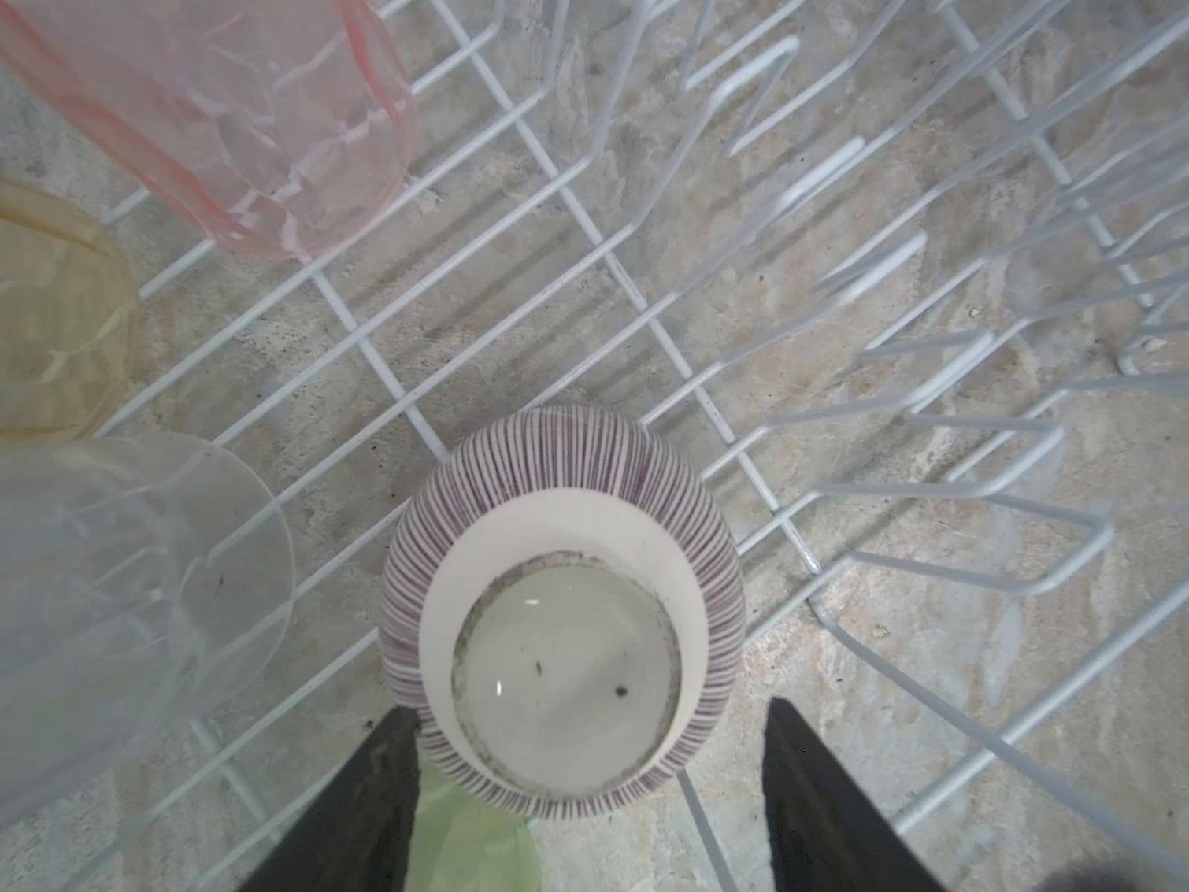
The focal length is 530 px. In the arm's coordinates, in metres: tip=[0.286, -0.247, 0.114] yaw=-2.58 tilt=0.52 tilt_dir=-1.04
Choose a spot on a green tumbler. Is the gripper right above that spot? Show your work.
Green tumbler: pixel (473, 830)
Going straight down, the gripper lands at: (573, 691)
Offset right in the image ≈ -0.029 m
Offset up in the image ≈ -0.057 m
Image right, in the arm's axes = (cos(yaw), sin(yaw)) = (cos(-2.58), sin(-2.58)) = (-0.846, -0.533)
Image up, in the arm's axes = (-sin(yaw), cos(yaw)) = (0.533, -0.846)
Move = offset right · image right + offset up · image up = -0.029 · (-0.846, -0.533) + (-0.057) · (0.533, -0.846) = (-0.006, 0.064) m
Goal = tip + move = (0.286, -0.247) + (-0.006, 0.064) = (0.280, -0.183) m
Length of the move = √((-0.006)² + 0.064²) = 0.064 m
Lined up (within 0.02 m)? 0.064 ≥ 0.02, so no
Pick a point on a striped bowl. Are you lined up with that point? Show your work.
Striped bowl: pixel (564, 602)
Going straight down, the gripper lands at: (573, 691)
Offset right in the image ≈ -0.002 m
Offset up in the image ≈ 0.018 m
Image right, in the arm's axes = (cos(yaw), sin(yaw)) = (cos(-2.58), sin(-2.58)) = (-0.846, -0.533)
Image up, in the arm's axes = (-sin(yaw), cos(yaw)) = (0.533, -0.846)
Move = offset right · image right + offset up · image up = -0.002 · (-0.846, -0.533) + 0.018 · (0.533, -0.846) = (0.011, -0.014) m
Goal = tip + move = (0.286, -0.247) + (0.011, -0.014) = (0.297, -0.261) m
Length of the move = √(0.011² + (-0.014)²) = 0.018 m
Lined up (within 0.02 m)? 0.018 < 0.02, so yes
